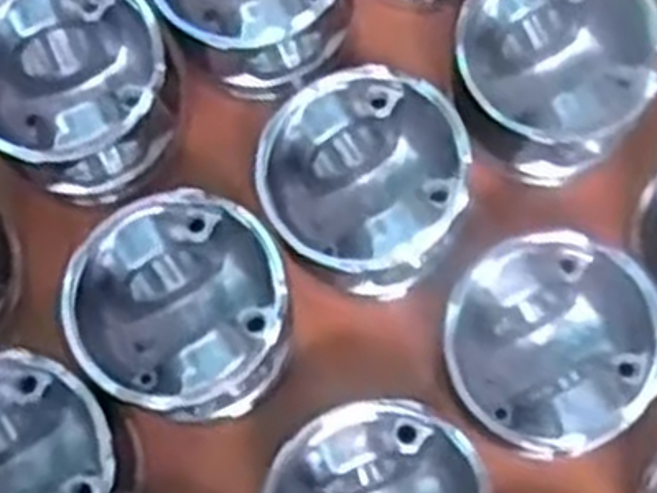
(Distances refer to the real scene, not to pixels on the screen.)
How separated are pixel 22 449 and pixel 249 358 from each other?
0.120 metres

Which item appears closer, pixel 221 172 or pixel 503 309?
pixel 503 309

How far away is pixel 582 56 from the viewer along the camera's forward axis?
0.613m

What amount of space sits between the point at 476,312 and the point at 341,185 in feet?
0.308

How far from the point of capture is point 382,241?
551 millimetres

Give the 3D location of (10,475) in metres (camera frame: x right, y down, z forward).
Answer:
(-0.143, 0.103, 0.589)

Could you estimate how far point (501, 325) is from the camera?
561 mm

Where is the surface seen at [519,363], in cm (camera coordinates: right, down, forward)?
(8.9, 5.4, 58.9)

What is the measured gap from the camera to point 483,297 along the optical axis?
551 millimetres

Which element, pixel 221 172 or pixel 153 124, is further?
pixel 221 172

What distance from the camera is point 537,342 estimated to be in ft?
1.925

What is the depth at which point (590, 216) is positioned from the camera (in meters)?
0.640

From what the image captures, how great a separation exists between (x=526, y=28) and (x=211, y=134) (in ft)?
0.564

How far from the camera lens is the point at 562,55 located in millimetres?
617

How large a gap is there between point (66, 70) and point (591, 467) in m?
0.313

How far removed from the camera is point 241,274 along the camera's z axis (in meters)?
0.598

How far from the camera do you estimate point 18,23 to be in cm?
58.3

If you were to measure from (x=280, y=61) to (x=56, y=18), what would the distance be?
0.346 ft

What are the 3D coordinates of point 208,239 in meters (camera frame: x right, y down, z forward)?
(-0.055, -0.003, 0.588)
